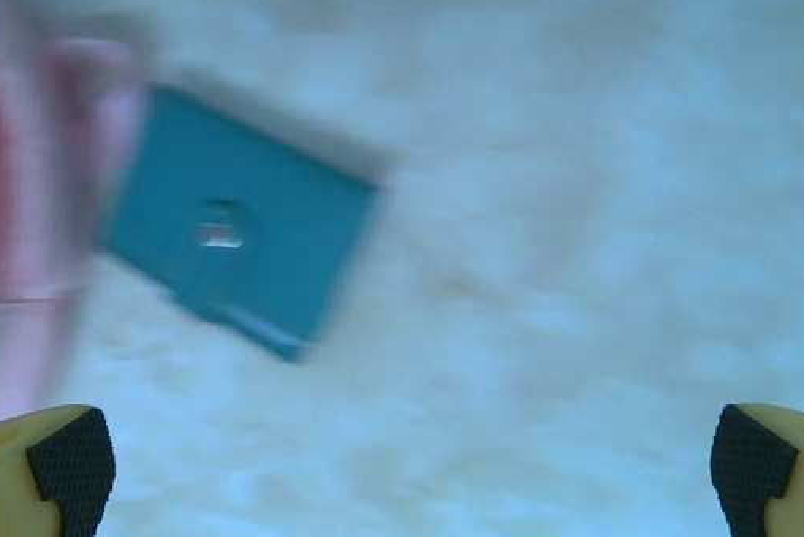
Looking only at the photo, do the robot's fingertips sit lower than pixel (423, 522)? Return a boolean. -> False.
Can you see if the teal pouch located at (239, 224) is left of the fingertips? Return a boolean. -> True
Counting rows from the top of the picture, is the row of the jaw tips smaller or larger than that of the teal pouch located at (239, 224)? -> The row number is larger for the jaw tips.
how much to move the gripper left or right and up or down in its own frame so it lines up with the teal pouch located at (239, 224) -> Move the gripper 7 centimeters left and 4 centimeters down.
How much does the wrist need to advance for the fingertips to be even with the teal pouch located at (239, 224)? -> 15 centimeters more.
